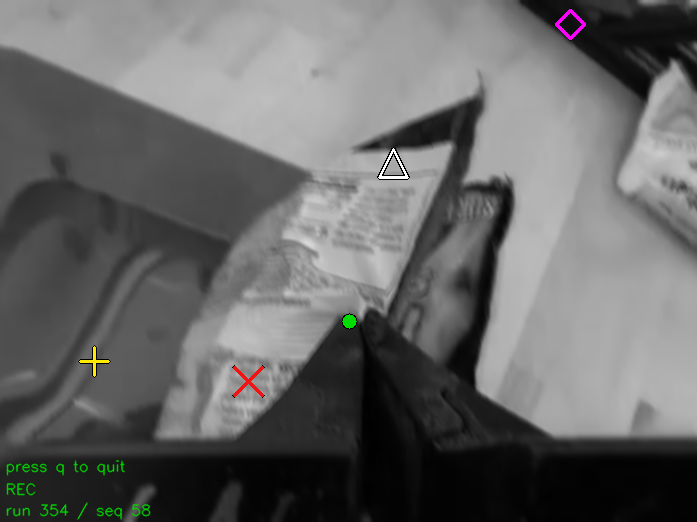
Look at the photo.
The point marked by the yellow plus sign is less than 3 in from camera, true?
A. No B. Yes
A
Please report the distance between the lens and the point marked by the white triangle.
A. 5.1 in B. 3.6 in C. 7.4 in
A
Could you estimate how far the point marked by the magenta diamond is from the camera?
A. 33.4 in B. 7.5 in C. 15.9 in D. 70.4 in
C
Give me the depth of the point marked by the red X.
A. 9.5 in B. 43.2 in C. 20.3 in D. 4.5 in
D
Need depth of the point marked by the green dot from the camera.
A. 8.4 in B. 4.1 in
B
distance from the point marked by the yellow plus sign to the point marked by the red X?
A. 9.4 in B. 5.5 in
B
